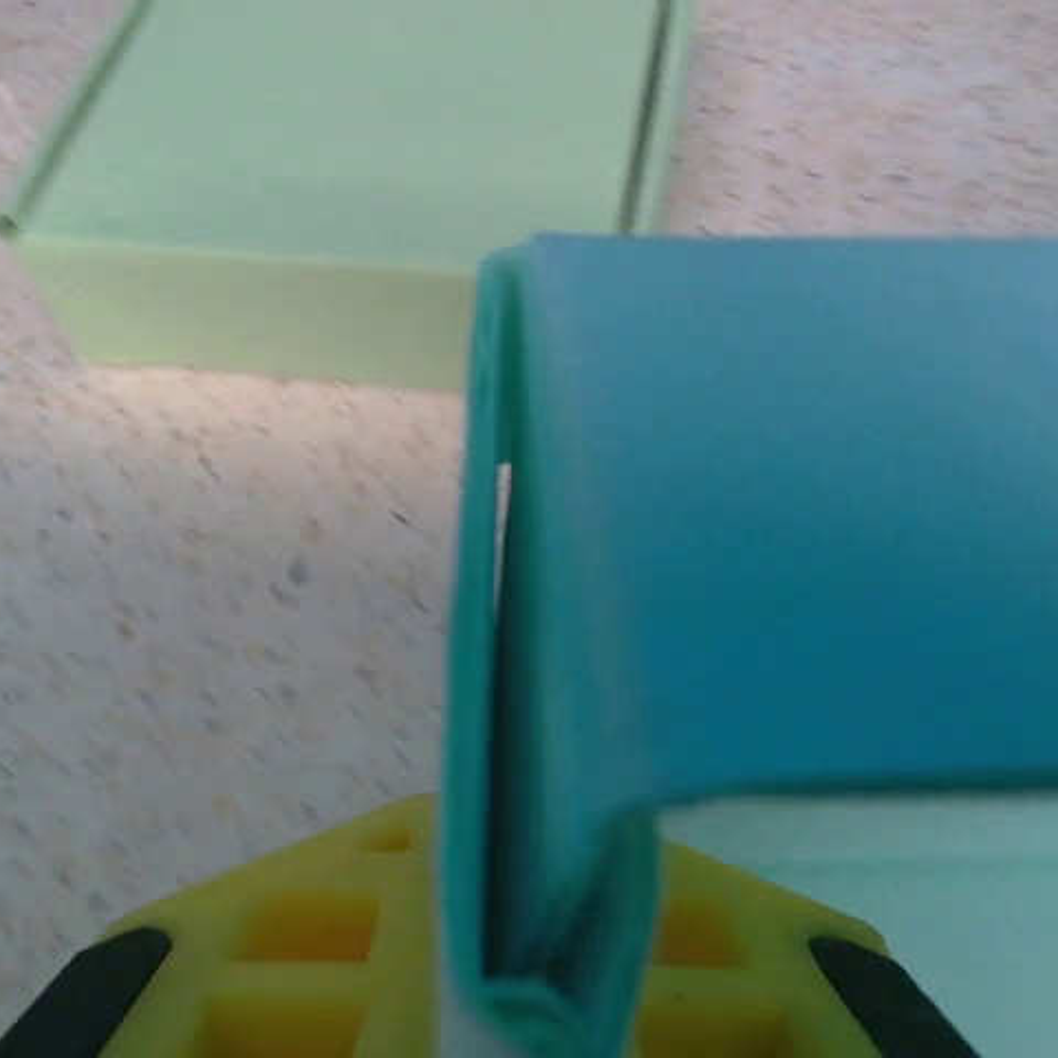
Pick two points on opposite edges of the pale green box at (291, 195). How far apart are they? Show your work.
Physical size ≈ 15.3 cm
Edges: (12, 195), (662, 195)
Size in pixels = 662 - 12 = 650 px
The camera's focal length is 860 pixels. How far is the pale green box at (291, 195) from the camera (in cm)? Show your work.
Distance = focal length * physical size / size in pixels = 860 * 15.3 / 650 = 20.2 cm
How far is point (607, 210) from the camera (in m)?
0.18
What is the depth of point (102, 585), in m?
0.20
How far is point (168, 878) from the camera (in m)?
0.17
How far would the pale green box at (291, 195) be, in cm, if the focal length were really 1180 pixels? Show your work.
Distance = focal length * physical size / size in pixels = 1180 * 15.3 / 650 = 27.8 cm
